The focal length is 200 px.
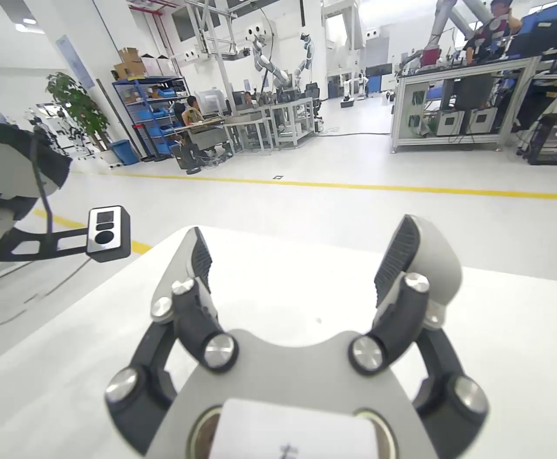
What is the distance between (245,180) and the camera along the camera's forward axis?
108.80 inches

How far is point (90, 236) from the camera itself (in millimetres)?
219

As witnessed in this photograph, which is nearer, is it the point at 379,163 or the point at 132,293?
the point at 132,293

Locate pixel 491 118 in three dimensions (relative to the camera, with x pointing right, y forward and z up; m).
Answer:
(2.282, 2.252, 1.120)

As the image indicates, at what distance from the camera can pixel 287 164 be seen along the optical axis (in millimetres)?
3058

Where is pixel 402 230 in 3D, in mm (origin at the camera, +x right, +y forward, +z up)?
(50, 89, -7)

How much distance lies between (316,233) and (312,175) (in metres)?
1.19

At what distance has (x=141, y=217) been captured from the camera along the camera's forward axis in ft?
7.31

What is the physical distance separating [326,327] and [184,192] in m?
2.92

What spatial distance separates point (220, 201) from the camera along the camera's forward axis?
2.33 metres

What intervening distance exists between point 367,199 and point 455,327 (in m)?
1.72

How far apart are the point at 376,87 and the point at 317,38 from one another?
2.12 metres

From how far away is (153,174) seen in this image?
3.55 m

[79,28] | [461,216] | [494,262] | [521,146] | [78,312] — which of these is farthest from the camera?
[79,28]

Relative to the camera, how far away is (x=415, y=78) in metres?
2.36

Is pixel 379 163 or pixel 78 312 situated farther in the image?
pixel 379 163

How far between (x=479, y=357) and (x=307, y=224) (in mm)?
1480

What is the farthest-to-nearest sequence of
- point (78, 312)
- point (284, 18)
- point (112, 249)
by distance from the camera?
point (284, 18), point (78, 312), point (112, 249)

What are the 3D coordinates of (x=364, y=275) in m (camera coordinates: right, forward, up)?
(0.137, 0.386, -0.122)

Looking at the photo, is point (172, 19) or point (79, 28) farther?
point (172, 19)

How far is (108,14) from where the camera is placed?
3118 mm

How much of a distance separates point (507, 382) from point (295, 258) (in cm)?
35.4

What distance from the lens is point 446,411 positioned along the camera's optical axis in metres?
0.06
